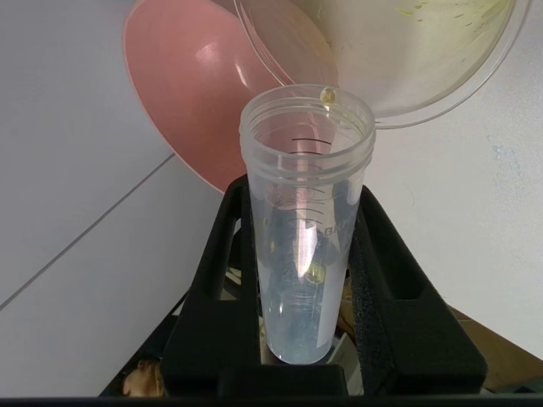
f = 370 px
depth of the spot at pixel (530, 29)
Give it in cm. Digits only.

17.0

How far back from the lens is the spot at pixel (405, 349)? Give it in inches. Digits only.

2.6

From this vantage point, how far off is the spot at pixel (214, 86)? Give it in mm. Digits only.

281

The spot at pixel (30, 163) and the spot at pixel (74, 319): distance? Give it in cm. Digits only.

23.6

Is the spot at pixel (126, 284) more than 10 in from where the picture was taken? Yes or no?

yes

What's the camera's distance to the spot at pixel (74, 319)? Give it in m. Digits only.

0.441

